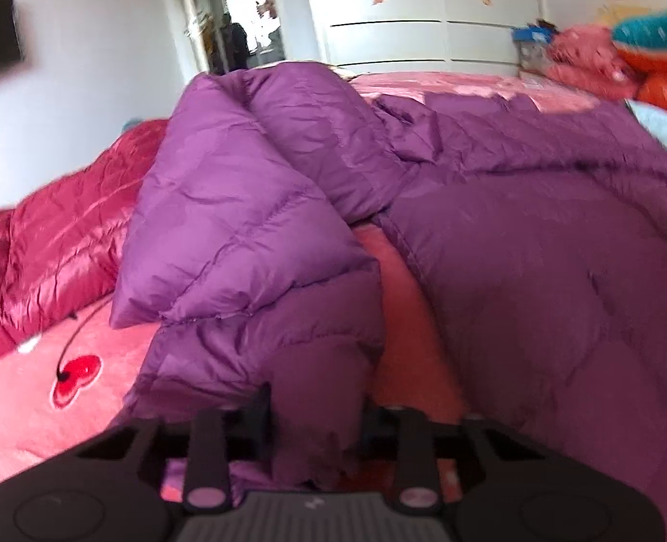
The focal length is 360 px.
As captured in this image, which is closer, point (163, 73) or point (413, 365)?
point (413, 365)

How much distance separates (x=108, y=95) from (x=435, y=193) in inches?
94.40

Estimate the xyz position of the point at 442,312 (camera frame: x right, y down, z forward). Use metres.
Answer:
(0.057, 0.021, 0.184)

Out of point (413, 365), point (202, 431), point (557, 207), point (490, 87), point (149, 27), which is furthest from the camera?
point (149, 27)

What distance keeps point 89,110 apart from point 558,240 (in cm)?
233.5

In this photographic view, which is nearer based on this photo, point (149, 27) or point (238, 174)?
point (238, 174)

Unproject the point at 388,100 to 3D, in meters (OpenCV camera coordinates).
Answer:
(0.055, -0.171, 0.332)

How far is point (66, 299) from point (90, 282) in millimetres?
24

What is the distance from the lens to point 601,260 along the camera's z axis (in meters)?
0.19

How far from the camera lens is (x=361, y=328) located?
0.498ft

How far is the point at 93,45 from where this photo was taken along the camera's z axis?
1.56 m

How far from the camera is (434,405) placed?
14.9 cm

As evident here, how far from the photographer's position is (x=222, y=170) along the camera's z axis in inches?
7.00

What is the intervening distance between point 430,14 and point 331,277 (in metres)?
2.53

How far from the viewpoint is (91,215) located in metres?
0.24

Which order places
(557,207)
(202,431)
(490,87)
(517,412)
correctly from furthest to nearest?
(490,87), (557,207), (517,412), (202,431)

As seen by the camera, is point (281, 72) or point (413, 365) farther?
point (281, 72)

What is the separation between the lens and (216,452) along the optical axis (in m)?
0.07

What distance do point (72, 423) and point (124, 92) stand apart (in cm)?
256.8

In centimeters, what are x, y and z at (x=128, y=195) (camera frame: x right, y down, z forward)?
(-15.8, -6.3, 24.8)

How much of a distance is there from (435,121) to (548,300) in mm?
212

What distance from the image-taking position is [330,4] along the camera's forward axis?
1991 millimetres

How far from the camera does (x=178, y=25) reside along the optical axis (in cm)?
240.5
